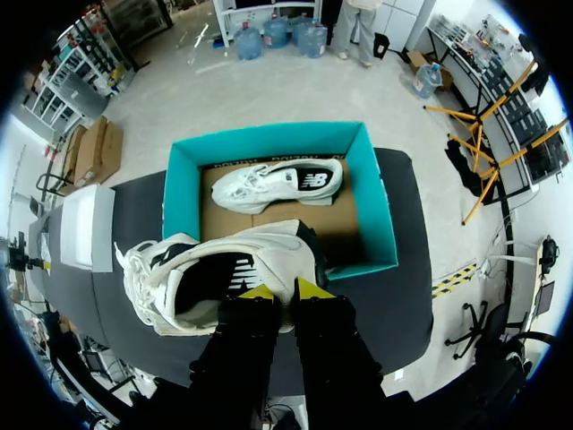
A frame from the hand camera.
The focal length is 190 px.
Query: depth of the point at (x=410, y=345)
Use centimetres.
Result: approximately 37.0 centimetres
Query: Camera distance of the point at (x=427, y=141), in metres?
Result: approximately 1.369 metres
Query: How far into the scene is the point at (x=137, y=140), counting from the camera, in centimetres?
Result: approximately 141.1 centimetres
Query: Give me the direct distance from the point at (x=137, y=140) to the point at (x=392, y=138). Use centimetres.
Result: approximately 247.2 centimetres
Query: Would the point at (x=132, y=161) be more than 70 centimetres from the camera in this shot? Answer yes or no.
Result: yes
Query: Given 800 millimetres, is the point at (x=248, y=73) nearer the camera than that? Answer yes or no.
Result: no
